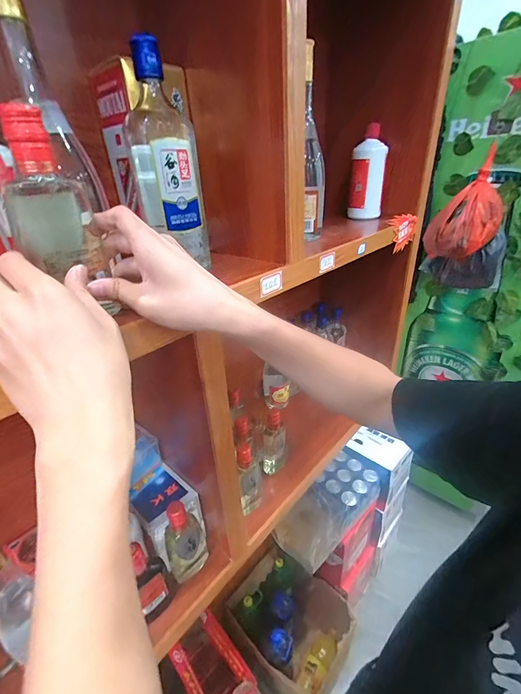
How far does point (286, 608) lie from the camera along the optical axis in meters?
1.141

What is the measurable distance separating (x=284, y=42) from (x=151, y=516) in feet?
2.140

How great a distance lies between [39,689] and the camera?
0.540 feet

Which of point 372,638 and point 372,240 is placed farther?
point 372,638

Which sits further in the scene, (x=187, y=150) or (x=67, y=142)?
(x=187, y=150)

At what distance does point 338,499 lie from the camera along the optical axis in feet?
3.593

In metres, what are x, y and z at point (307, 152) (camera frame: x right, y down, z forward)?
(0.077, -0.315, 0.513)

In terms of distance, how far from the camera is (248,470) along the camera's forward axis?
0.596 metres

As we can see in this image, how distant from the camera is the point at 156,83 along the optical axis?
332 mm

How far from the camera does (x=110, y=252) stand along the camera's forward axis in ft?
0.966

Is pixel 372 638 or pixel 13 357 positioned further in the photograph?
pixel 372 638

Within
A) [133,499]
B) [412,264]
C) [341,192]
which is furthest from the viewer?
[341,192]

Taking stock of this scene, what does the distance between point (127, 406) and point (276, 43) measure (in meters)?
0.397

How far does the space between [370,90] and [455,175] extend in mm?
561

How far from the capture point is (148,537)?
0.500 m

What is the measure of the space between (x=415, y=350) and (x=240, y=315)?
1.378 m

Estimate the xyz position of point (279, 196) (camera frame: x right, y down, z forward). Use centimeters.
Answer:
(2.5, -19.2, 40.4)

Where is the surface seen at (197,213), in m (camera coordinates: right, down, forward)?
(-0.078, -0.165, 0.392)

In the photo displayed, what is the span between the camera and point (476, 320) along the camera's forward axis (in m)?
1.208

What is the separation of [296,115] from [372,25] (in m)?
0.333

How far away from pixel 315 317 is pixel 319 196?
17.61 inches

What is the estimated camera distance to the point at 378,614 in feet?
4.427

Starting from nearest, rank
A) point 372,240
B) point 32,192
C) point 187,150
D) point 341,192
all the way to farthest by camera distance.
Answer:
1. point 32,192
2. point 187,150
3. point 372,240
4. point 341,192
